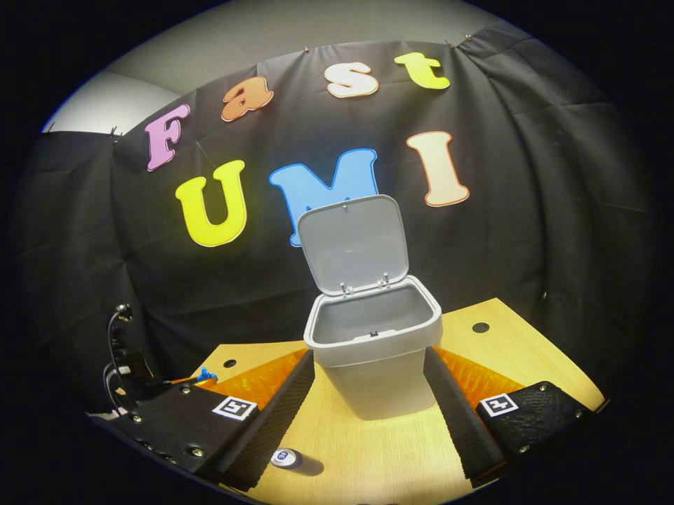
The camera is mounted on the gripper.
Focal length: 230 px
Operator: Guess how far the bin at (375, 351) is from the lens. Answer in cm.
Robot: approx. 27.3 centimeters
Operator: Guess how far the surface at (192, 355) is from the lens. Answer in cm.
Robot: approx. 88.2 centimeters
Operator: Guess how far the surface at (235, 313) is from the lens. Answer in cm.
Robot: approx. 80.3 centimeters
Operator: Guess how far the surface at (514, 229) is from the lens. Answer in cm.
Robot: approx. 62.7 centimeters
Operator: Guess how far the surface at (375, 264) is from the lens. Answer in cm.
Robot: approx. 43.2 centimeters
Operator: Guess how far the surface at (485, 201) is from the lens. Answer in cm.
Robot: approx. 65.5 centimeters
